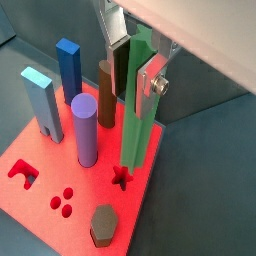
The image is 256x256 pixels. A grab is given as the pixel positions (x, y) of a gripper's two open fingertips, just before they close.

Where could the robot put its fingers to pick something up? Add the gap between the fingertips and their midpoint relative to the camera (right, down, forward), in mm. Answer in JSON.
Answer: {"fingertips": [[83, 224], [123, 232]], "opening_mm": 54, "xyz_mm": [-29, 102, 209]}

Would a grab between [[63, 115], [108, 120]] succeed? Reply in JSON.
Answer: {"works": true}

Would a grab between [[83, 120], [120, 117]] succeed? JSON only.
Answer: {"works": false, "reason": "finger_hits_object"}

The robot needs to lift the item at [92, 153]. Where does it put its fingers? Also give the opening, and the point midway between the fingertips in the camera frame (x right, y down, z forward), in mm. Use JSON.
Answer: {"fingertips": [[65, 126], [104, 123]], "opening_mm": 54, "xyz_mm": [-56, -3, 220]}

